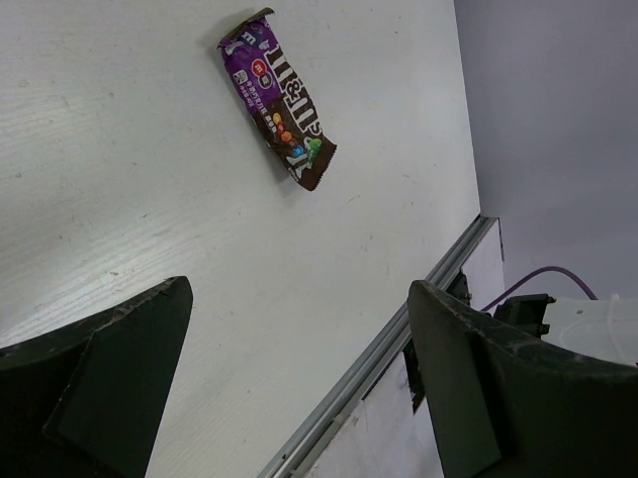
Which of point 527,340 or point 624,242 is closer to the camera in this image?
point 527,340

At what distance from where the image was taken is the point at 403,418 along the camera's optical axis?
49.1cm

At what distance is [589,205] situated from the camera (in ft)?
2.093

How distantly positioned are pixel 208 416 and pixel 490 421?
0.771 ft

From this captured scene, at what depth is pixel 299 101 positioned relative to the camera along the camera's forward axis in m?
0.296

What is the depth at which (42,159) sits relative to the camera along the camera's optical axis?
0.622 feet

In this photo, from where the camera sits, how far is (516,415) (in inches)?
2.77

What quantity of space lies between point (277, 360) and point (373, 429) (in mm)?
185

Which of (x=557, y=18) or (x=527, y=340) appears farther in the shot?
(x=557, y=18)

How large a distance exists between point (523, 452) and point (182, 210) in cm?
22.4

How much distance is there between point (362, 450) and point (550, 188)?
51.4cm

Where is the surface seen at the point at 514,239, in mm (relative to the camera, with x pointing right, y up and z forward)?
(358, 0, 731)

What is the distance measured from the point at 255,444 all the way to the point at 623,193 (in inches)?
25.07

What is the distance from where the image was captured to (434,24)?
52.2 centimetres

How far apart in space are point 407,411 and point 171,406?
343 mm

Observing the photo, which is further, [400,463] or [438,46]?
[438,46]

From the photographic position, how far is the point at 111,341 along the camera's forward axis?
0.092m

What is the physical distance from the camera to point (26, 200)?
0.185 meters

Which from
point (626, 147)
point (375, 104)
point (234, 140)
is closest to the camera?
point (234, 140)

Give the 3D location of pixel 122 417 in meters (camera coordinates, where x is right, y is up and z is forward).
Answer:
(-0.049, -0.045, 0.097)

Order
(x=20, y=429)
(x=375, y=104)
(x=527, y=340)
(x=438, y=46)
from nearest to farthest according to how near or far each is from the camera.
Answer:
(x=20, y=429)
(x=527, y=340)
(x=375, y=104)
(x=438, y=46)

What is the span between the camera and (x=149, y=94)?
0.753 feet

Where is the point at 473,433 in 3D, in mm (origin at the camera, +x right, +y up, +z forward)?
(35, -44, 89)
